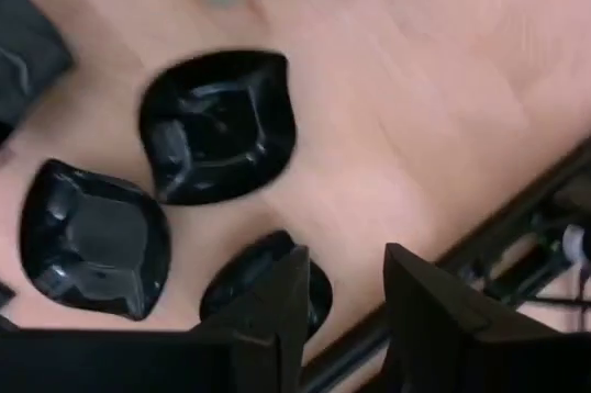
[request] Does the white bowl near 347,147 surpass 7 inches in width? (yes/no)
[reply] This image doesn't seem to have a white bowl in it.
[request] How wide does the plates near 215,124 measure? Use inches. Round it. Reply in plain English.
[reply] My estimate is 3 inches.
